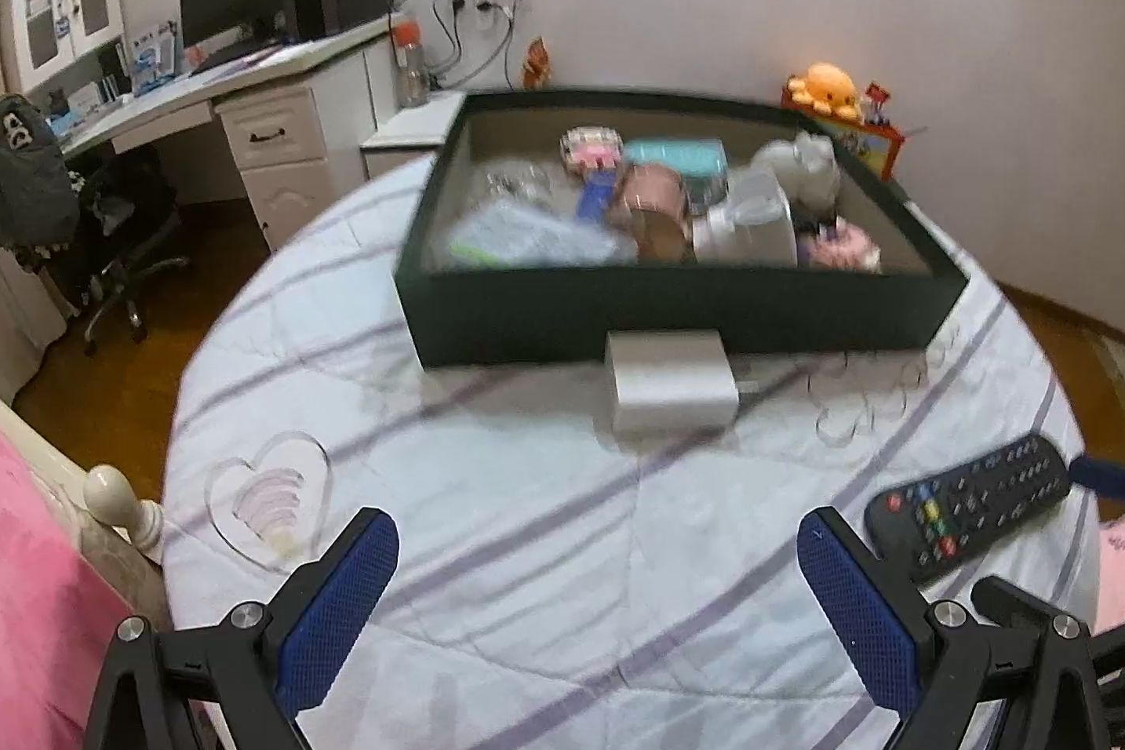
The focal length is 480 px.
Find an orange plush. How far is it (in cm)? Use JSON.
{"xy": [829, 88], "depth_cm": 96.2}
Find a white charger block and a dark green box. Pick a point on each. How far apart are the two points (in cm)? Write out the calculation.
White charger block: pixel (668, 382), depth ≈ 18.9 cm
Dark green box: pixel (684, 319), depth ≈ 20.2 cm
Difference across the image ≈ 2.8 cm
Depth difference = 20.2 - 18.9 = 1.3 cm
Distance = √(difference across the image² + depth difference²) = √(2.8² + 1.3²) = 3.1 cm
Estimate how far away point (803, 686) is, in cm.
12.7
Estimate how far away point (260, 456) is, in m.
0.17
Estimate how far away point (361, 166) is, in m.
1.06
